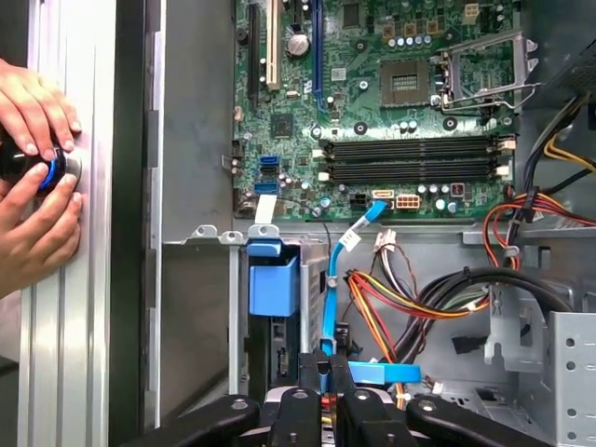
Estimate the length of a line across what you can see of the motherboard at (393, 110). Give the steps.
True size ~ 24.4 cm
Edge pixels: (234, 110), (514, 110)
Apparent size = 514 - 234 = 280 px
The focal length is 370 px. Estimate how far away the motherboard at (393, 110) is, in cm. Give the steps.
Depth = focal length * true size / apparent size = 370 * 24.4 / 280 = 32.2 cm
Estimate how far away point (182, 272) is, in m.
0.268
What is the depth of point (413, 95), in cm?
31.6
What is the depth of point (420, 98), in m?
0.315
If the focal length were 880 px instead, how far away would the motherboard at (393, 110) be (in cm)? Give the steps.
Depth = focal length * true size / apparent size = 880 * 24.4 / 280 = 76.7 cm
